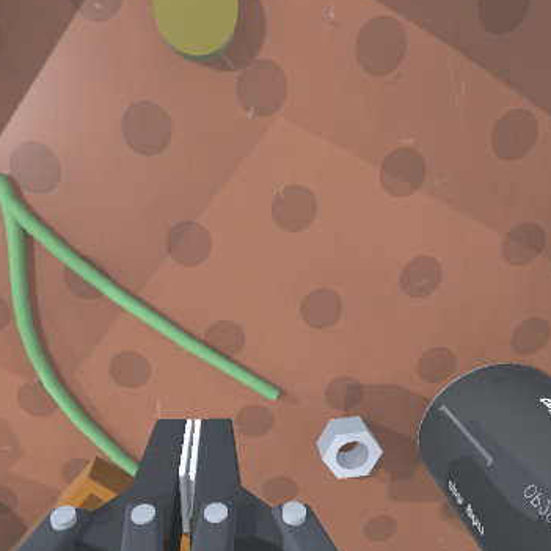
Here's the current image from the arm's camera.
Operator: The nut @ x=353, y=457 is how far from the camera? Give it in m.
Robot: It's 0.220 metres away.
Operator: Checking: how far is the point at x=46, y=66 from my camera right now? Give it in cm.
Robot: 16.8 centimetres or so.
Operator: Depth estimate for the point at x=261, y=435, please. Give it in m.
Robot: About 0.217 metres.
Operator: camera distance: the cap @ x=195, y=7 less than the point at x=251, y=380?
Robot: Yes
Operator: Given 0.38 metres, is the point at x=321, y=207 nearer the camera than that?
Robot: Yes
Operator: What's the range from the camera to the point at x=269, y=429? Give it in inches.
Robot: That's 8.5 inches.
